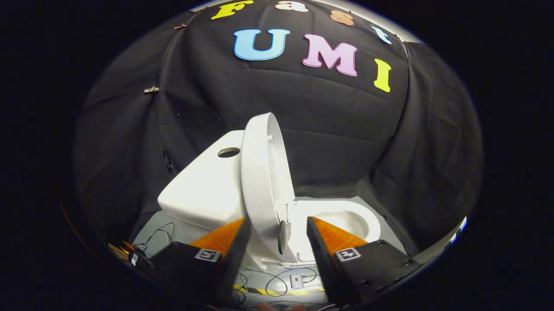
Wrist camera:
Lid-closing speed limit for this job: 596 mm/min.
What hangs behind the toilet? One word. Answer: Curtain
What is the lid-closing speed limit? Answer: The lid-closing speed limit is 596 mm/min.
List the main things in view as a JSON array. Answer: ["toilet", "black curtain", "colourful letters", "gripper fingers", "cables"]
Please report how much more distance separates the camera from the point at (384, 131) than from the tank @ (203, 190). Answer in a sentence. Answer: Depth difference is 27.6 inches.
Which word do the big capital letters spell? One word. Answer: UMI
